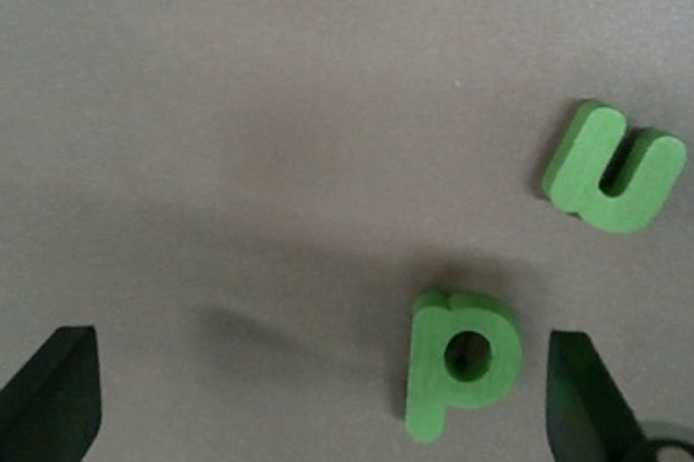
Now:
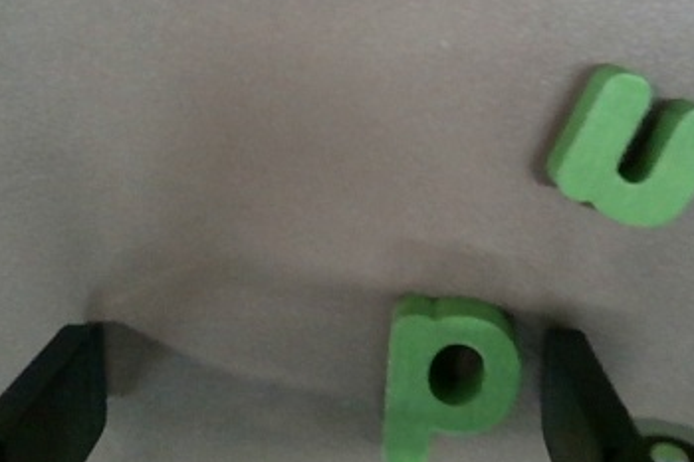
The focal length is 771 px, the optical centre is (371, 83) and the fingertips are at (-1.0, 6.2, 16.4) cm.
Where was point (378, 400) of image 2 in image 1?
[401, 377]
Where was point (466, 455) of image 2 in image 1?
[476, 425]
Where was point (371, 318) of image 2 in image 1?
[395, 307]
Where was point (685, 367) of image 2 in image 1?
[658, 352]
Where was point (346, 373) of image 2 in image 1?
[373, 356]
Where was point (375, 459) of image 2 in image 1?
[399, 426]
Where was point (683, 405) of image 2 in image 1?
[657, 384]
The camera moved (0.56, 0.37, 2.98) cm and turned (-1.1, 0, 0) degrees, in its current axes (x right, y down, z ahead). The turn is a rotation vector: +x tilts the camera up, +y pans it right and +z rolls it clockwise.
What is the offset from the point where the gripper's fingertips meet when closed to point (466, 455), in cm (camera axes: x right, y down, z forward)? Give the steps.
Same point in image 1: (476, 425)
Lens distortion: small
With the camera's turn undone = (476, 425) rotated by (1.1, 0, 0) degrees = (475, 407)
Shift in y = 407 − 455 = -48 px
Pixels from centre = 407 − 83 = 324 px
Depth = (focal length × move down − pixels from centre × move ahead) / shift = (771 × 0.37 − 324 × 2.98) / (-48) = (285.27 − 965.52) / (-48) = -680.25 / (-48) = 14.2 cm
Right of the camera = (x − centre x) × depth / focal length = (466 − 371) × 14.2 / 771 = 1.7 cm
Down from the camera = (y − centre y) × depth / focal length = (455 − 83) × 14.2 / 771 = 6.9 cm
Offset = (right, down, depth) − fingertips = (1.7, 6.9, 14.2) − (-1.0, 6.2, 16.4) = (2.7, 0.7, -2.2) cm
Between the fingers? maybe
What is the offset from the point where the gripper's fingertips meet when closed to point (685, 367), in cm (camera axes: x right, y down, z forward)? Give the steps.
Same point in image 1: (658, 352)
Lens distortion: small
With the camera's turn undone = (658, 352) rotated by (1.1, 0, 0) degrees = (656, 336)
Shift in y = 336 − 367 = -31 px
Pixels from centre = 336 − 83 = 253 px
Depth = (focal length × move down − pixels from centre × move ahead) / shift = (771 × 0.37 − 253 × 2.98) / (-31) = (285.27 − 753.94) / (-31) = -468.67 / (-31) = 15.1 cm
Right of the camera = (x − centre x) × depth / focal length = (685 − 371) × 15.1 / 771 = 6.1 cm
Down from the camera = (y − centre y) × depth / focal length = (367 − 83) × 15.1 / 771 = 5.6 cm
Offset = (right, down, depth) − fingertips = (6.1, 5.6, 15.1) − (-1.0, 6.2, 16.4) = (7.1, -0.6, -1.3) cm
Between the fingers? no
